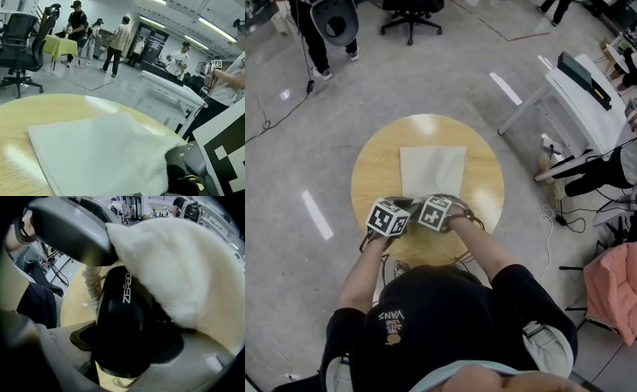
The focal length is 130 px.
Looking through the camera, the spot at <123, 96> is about 2.8m away.
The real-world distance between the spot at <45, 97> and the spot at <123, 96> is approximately 2.5m.
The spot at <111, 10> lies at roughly 5.4m from the camera.
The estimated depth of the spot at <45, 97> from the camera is 0.4m.
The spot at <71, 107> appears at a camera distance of 0.4m.
